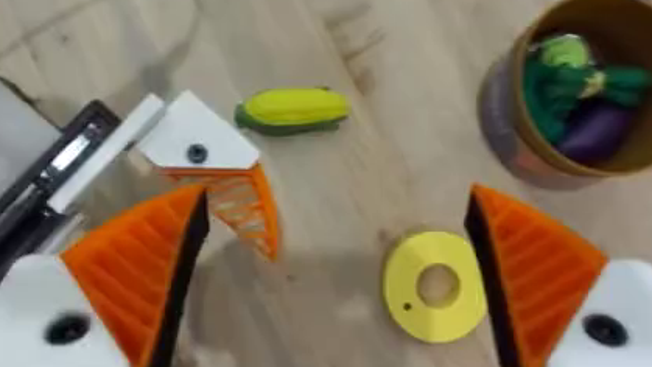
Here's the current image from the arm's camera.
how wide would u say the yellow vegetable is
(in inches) 1.4 inches.
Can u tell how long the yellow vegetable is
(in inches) 3.6 inches.
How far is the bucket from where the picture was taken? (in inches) 17.0 inches.
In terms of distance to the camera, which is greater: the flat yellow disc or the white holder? The flat yellow disc.
